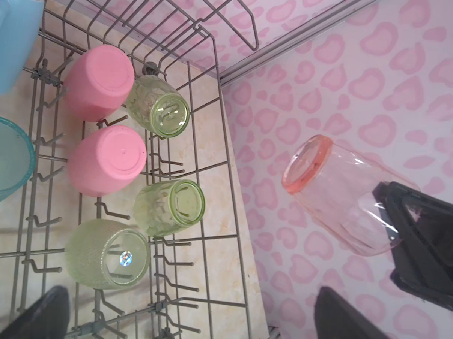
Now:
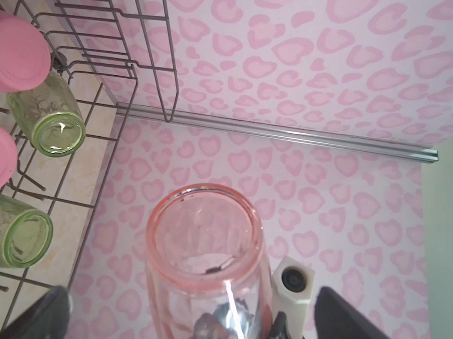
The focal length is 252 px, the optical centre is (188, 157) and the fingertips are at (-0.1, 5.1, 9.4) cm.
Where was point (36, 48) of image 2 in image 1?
[117, 59]
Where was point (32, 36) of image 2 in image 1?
[111, 52]
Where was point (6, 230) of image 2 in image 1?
[168, 201]
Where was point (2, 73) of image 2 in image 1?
[107, 90]
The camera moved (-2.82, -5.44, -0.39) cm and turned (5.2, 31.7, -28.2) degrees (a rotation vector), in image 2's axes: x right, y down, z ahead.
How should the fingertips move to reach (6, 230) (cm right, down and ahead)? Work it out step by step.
Same point in image 1: (168, 201)
Lens distortion: small
Corrected for the turn = (168, 201) rotated by (-5.2, -31.7, 28.2) degrees = (-26, 179)
Shift in y = 179 - 230 = -51 px
Pixels from centre = 179 - 157 = 22 px
Depth = (focal length * move down - pixels from centre * move ahead) / shift = (252 * (-5.44) - 22 * (-0.39)) / (-51) = (-1370.88 - (-8.58)) / (-51) = -1362.3 / (-51) = 26.7 cm
Right of the camera ≈ -19.3 cm
Down from the camera ≈ 7.2 cm
Offset = (right, down, depth) - fingertips = (-19.3, 7.2, 26.7) - (-0.1, 5.1, 9.4) = (-19.2, 2.1, 17.3) cm
Would the fingertips close on that exact spot? no
